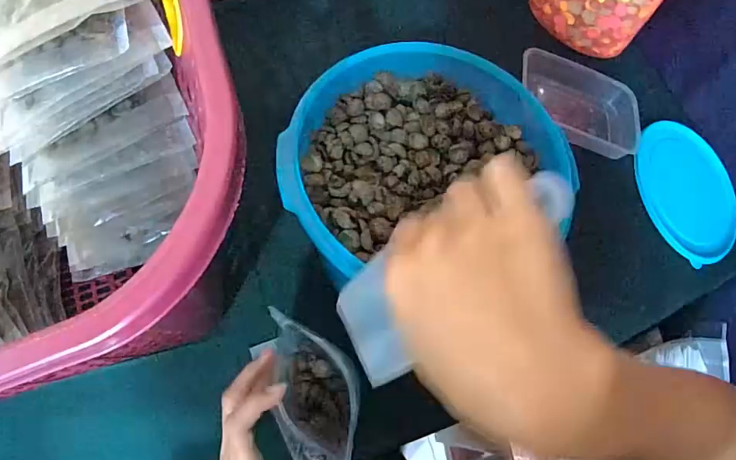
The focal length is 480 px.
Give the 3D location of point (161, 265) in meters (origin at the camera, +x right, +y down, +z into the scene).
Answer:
(-0.070, 0.011, 0.152)

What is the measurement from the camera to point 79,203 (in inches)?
12.71

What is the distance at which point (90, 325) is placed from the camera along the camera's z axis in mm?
146

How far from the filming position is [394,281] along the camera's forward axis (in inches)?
6.93

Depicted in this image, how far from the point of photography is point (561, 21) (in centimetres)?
60.4

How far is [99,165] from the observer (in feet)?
1.014

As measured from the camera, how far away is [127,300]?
148 millimetres

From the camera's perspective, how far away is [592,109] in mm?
593

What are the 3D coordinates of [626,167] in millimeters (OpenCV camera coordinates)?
(339, -91, 555)

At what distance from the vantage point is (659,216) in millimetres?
543

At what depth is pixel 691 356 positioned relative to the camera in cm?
55.2

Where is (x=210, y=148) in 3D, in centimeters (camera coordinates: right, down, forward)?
(-5.7, -3.1, 16.9)
